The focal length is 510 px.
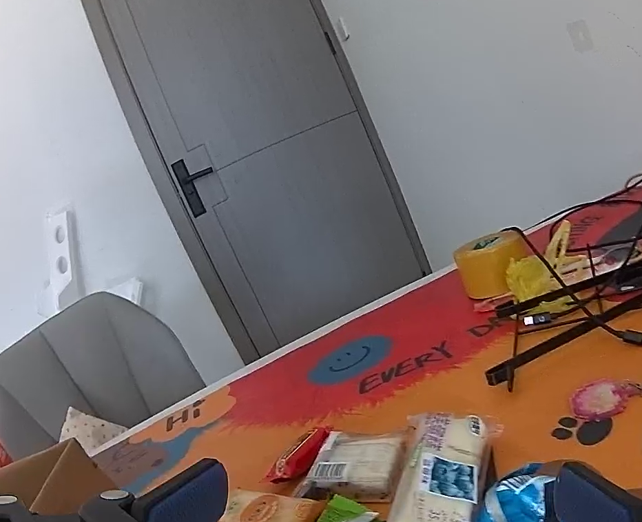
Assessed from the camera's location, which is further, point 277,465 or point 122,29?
point 122,29

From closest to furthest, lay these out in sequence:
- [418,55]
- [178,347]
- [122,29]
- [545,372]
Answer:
[545,372] < [178,347] < [418,55] < [122,29]

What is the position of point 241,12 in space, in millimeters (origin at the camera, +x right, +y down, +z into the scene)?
(-340, -1002, 1888)

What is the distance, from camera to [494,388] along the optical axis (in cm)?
36.5

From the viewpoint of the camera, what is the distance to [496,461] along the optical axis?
0.288 metres

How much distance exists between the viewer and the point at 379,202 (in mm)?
2091

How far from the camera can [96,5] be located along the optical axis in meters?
1.767

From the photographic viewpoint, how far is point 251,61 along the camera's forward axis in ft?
6.316

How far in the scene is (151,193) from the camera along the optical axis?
6.303 feet

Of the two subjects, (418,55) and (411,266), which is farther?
(411,266)

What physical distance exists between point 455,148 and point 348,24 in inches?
27.79

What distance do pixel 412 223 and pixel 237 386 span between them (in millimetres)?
1604

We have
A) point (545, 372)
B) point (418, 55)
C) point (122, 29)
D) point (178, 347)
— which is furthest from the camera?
point (122, 29)

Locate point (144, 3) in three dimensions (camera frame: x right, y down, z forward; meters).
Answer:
(-0.730, -1.052, 1.807)

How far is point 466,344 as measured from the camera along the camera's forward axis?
45.4 centimetres

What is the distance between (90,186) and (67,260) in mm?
295

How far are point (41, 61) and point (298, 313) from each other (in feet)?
5.003

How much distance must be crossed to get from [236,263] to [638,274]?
172.4 centimetres

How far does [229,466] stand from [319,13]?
1.923 meters

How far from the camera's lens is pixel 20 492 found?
377 millimetres

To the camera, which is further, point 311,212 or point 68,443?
point 311,212

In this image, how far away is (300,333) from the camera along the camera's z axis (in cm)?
210.3

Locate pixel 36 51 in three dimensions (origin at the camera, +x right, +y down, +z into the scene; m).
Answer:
(-1.171, -0.888, 1.748)
